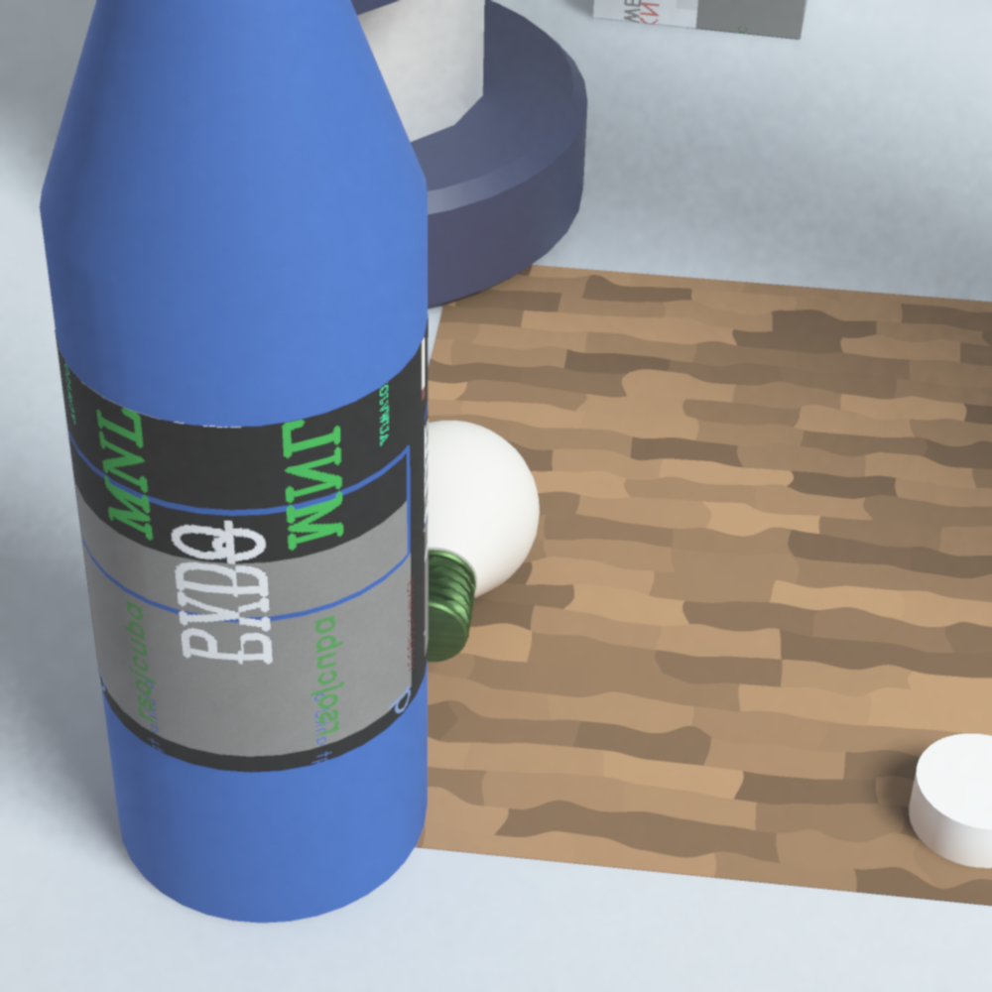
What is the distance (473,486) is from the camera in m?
0.450

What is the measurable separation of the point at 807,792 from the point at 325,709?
4.35 inches

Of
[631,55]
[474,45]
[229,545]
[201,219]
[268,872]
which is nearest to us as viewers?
[201,219]

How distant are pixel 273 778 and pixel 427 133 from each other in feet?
0.757

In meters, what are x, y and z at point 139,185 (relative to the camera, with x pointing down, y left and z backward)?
(-0.045, 0.051, -0.313)

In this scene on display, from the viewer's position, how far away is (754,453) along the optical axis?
51.7 cm

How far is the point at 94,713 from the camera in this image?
0.445 meters

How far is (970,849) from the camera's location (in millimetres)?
414

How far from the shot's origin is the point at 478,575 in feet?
1.473

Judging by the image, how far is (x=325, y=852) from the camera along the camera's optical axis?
0.395 m

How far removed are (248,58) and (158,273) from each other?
34 millimetres

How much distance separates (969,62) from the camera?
672 mm

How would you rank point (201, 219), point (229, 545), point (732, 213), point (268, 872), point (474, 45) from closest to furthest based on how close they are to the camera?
point (201, 219)
point (229, 545)
point (268, 872)
point (474, 45)
point (732, 213)

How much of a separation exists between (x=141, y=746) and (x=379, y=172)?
11.9cm

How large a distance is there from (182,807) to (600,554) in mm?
134

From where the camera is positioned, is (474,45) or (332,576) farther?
(474,45)

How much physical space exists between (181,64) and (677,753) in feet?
0.631

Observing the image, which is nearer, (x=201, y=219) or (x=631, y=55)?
(x=201, y=219)

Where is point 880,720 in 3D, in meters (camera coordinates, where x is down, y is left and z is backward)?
(0.046, -0.079, -0.448)

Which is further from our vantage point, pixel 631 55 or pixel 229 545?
pixel 631 55

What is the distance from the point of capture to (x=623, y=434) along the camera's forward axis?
52.1 cm

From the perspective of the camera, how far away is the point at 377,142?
323mm

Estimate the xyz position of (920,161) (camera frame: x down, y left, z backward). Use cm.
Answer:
(-9.6, -12.1, -62.5)
